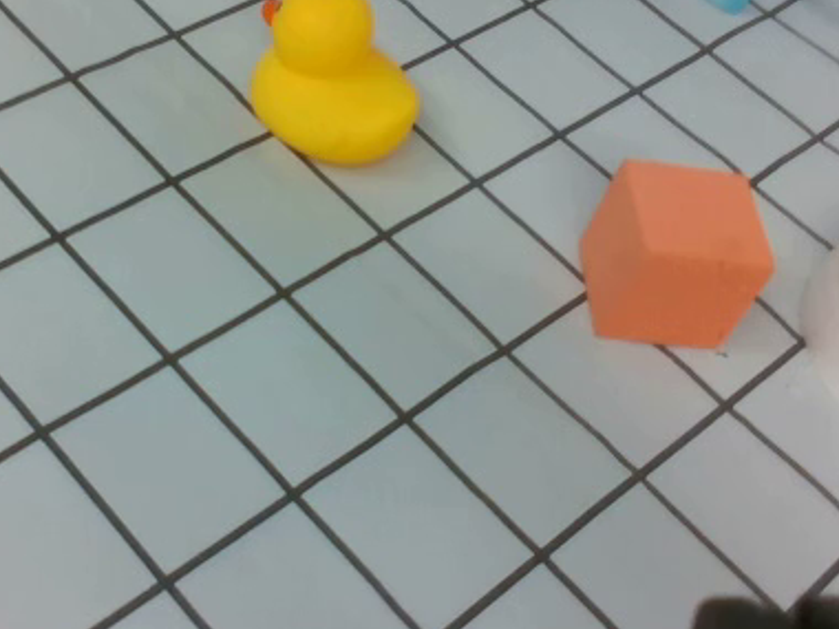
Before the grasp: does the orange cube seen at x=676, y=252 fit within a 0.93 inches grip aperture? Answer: No
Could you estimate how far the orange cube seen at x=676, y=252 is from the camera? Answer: The orange cube seen at x=676, y=252 sits about 355 millimeters away.
